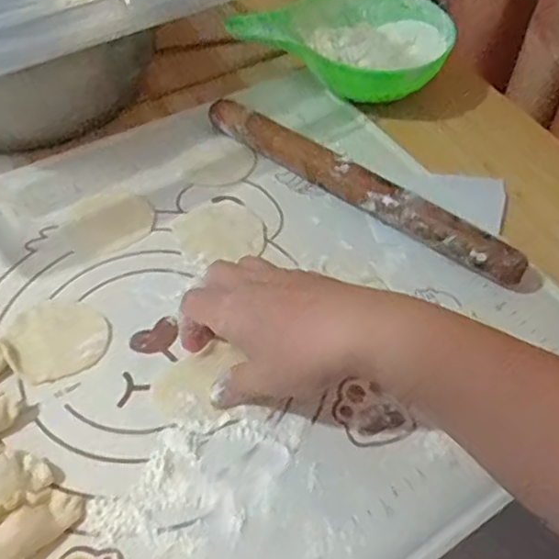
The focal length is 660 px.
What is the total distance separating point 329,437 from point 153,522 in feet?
0.350

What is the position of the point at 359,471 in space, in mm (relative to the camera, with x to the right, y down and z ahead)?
(45, 108, 376)

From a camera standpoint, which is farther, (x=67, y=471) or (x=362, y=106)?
(x=362, y=106)

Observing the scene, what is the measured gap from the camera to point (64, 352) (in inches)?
16.55

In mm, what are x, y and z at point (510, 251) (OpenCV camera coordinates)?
(158, -19, 440)

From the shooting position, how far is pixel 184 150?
1.751 feet

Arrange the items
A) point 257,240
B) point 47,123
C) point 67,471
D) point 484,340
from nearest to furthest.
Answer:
point 484,340 < point 67,471 < point 257,240 < point 47,123

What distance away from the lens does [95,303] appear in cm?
44.5

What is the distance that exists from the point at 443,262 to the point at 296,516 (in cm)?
20.3

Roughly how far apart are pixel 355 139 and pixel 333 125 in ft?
0.081

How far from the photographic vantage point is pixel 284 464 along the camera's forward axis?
0.379 m

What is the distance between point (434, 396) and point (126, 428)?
18.0cm

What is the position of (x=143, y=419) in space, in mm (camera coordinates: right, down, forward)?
(-79, 81, 395)

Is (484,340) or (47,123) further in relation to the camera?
(47,123)

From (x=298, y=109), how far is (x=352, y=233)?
0.152 metres

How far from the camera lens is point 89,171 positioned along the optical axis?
0.515 meters

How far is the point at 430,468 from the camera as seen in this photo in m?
0.378

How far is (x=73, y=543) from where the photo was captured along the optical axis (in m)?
0.352

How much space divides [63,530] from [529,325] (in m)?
0.308

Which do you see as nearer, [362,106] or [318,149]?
[318,149]

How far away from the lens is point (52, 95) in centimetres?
53.1

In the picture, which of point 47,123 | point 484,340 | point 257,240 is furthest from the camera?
point 47,123

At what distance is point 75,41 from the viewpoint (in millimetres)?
532
